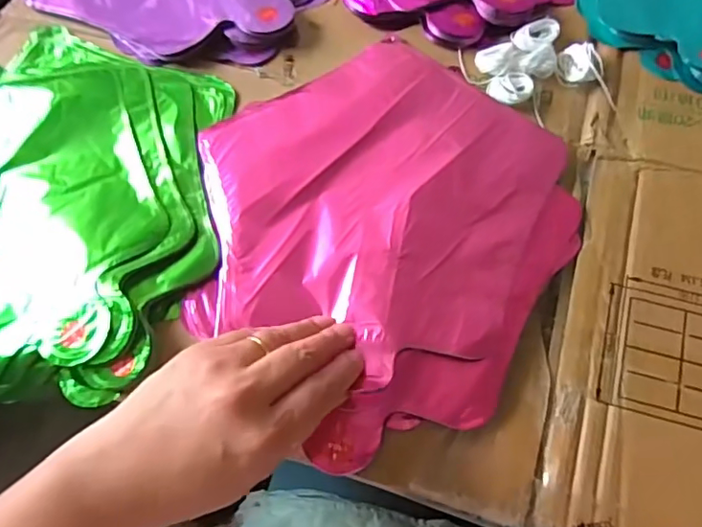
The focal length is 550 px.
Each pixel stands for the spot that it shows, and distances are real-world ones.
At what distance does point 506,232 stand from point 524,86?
0.119 m

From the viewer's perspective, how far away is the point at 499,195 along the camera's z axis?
0.349 meters

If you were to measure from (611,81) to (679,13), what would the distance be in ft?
0.252

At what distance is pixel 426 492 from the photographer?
0.978ft

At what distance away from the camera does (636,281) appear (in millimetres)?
329

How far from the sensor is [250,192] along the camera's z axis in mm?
365

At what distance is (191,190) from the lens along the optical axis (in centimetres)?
37.3

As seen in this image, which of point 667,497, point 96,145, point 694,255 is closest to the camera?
point 667,497

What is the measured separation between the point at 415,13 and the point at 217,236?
232mm

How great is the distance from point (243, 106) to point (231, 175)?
0.064m

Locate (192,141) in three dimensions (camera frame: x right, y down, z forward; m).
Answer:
(-0.112, -0.086, 0.391)

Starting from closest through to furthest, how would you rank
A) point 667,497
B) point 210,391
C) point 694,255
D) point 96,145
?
point 210,391 < point 667,497 < point 694,255 < point 96,145

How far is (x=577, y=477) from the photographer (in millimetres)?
293

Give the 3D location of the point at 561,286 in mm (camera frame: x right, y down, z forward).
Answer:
(132, 14, 336)

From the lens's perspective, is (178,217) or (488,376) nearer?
(488,376)

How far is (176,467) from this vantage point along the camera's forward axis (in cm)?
23.5

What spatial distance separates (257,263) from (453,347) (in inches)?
5.14

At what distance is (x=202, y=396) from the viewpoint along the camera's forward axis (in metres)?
0.241

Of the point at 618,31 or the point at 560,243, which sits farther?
the point at 618,31

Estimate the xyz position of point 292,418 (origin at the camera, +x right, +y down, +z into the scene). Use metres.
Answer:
(-0.026, 0.069, 0.247)

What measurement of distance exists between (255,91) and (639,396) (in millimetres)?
328

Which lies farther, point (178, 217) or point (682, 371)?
point (178, 217)

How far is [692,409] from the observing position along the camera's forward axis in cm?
30.0
